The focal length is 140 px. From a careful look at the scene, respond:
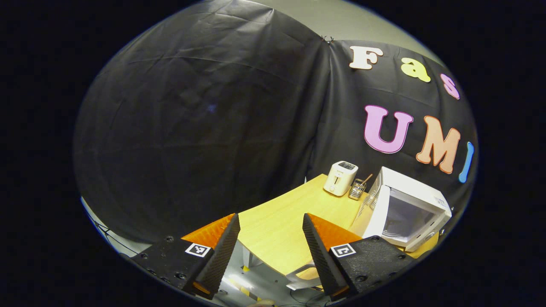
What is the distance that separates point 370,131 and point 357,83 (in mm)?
386

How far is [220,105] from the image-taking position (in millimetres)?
461

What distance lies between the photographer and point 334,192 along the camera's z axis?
0.61m

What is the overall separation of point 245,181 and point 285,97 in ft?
1.74

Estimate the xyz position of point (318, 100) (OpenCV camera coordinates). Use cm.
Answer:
(29.9, -41.9, 80.5)

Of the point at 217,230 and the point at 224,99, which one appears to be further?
the point at 224,99

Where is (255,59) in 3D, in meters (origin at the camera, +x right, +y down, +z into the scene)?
(-0.080, -0.510, 0.473)

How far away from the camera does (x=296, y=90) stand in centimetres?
68.4

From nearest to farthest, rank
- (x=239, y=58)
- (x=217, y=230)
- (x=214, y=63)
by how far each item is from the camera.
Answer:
(x=217, y=230) < (x=214, y=63) < (x=239, y=58)

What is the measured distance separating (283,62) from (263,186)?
785 mm

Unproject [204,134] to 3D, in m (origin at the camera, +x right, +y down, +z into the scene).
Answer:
(-0.252, -0.089, 0.454)

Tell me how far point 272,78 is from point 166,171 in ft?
2.17

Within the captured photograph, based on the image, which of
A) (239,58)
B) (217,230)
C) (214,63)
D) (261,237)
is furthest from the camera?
(239,58)

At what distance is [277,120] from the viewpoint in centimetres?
66.9

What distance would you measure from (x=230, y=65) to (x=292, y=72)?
0.37 m

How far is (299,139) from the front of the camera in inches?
33.61

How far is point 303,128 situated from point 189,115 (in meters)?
0.66

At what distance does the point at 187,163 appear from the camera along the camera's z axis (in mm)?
437

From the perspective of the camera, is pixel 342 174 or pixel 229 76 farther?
pixel 342 174

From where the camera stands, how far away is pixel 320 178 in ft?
2.62

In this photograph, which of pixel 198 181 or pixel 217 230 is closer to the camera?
pixel 217 230

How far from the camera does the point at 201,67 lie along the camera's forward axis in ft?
1.16

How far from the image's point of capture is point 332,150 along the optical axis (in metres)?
0.87
